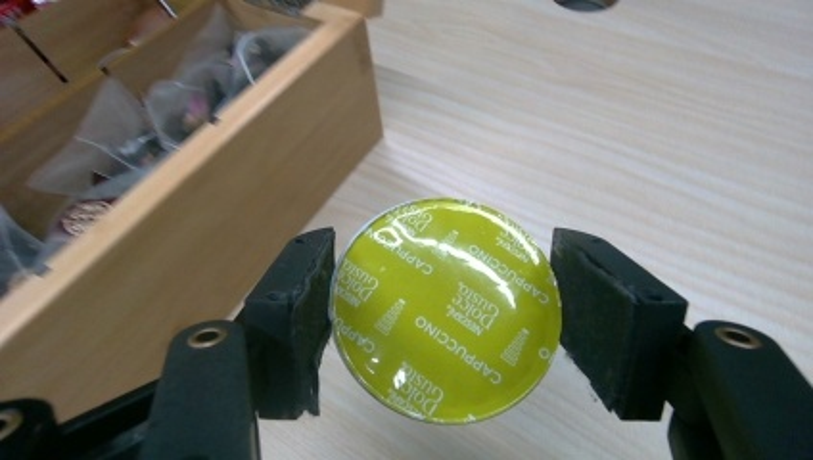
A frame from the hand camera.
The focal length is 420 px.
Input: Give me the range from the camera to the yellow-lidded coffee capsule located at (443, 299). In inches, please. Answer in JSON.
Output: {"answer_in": 3.3}
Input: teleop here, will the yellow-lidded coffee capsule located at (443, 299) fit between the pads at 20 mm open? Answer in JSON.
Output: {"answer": false}
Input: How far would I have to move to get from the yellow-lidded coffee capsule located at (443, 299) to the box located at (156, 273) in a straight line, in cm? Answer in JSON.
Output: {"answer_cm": 11.0}
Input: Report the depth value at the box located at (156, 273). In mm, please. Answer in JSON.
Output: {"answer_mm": 142}
